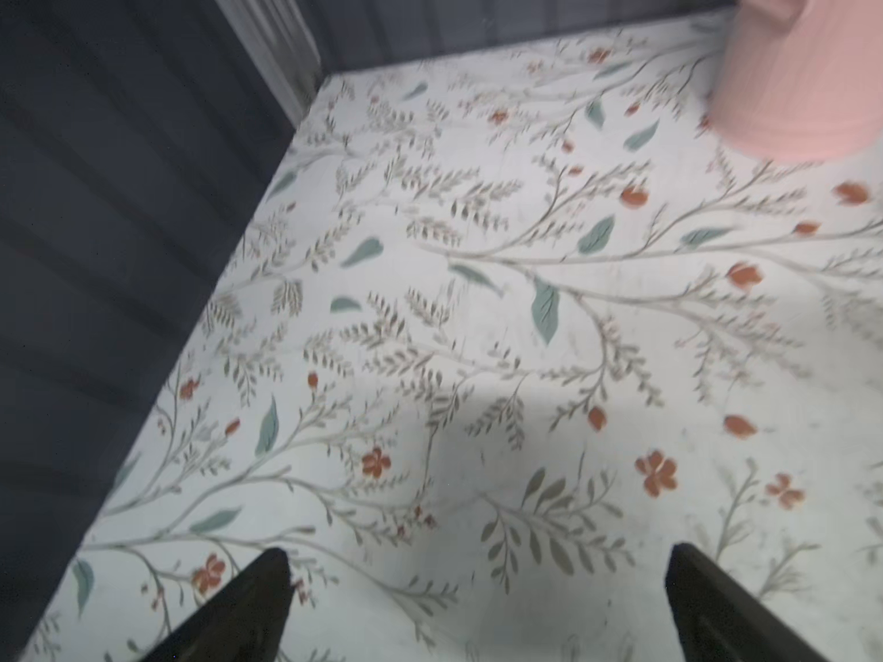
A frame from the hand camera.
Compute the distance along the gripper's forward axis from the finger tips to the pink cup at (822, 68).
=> about 6.0 in
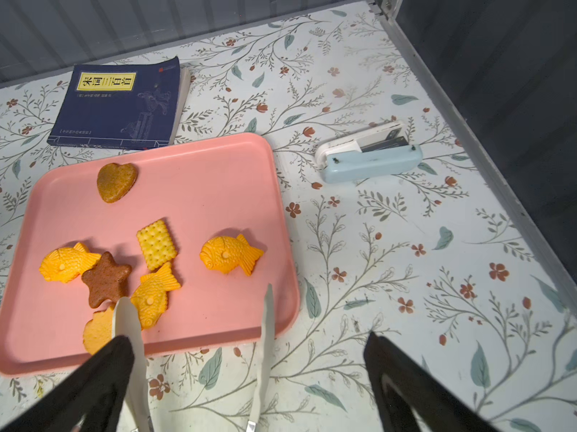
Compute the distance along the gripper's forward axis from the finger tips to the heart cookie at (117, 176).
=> about 8.8 in
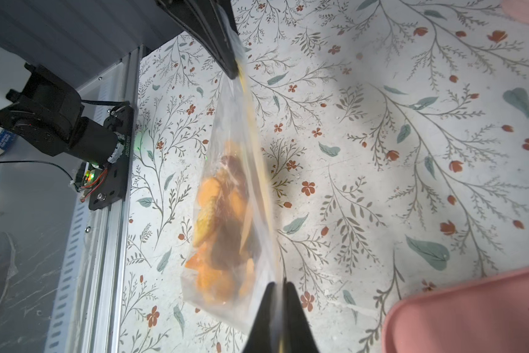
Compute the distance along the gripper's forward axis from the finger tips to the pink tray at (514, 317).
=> about 1.1 in
